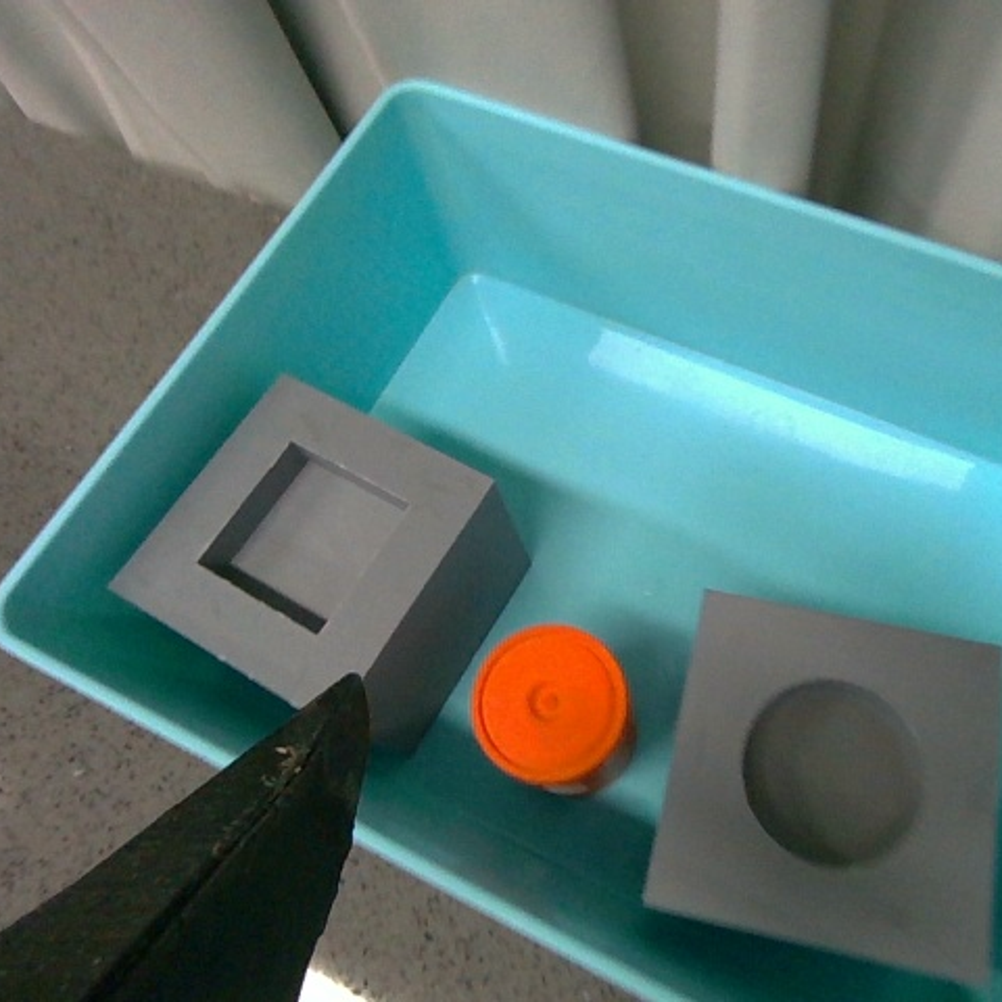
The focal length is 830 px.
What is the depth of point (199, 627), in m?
0.254
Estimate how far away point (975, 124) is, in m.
0.245
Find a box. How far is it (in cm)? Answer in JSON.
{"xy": [723, 385], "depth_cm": 37.1}
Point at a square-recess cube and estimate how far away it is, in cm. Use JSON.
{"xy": [328, 547], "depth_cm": 27.6}
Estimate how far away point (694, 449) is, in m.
0.360
